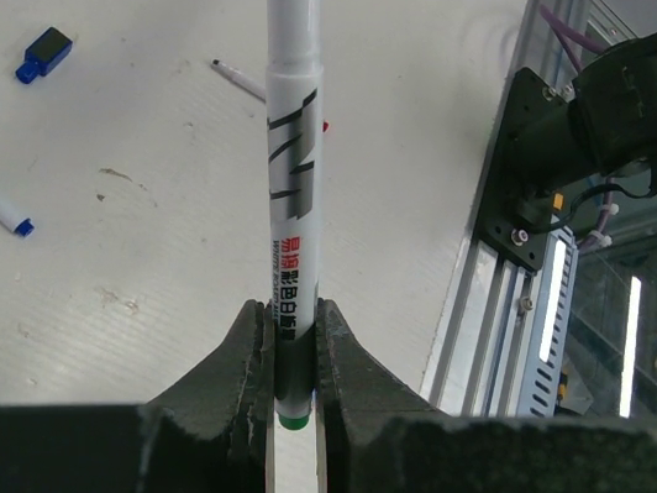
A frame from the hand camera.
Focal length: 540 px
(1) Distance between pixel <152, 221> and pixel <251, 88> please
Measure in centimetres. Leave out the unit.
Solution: 11.6
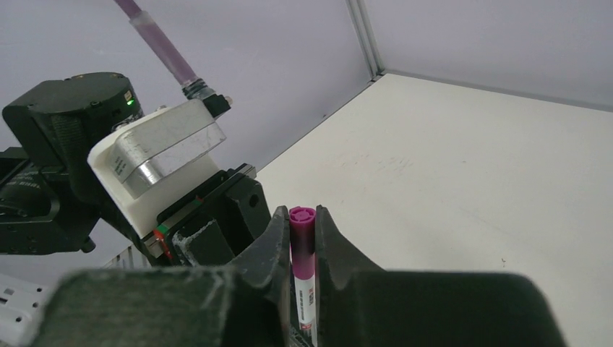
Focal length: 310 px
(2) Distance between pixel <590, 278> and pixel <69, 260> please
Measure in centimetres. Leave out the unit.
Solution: 87.6
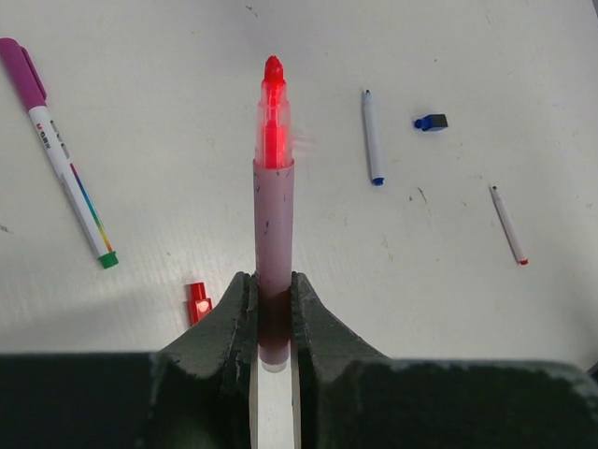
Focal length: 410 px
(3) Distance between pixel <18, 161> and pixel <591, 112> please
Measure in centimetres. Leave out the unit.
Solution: 67.5
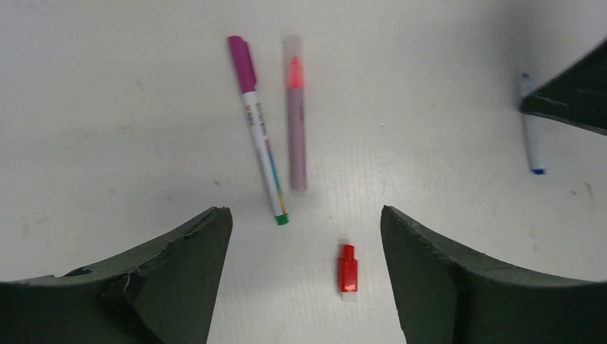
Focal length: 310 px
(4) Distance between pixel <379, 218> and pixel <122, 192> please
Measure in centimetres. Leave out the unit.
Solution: 19.1
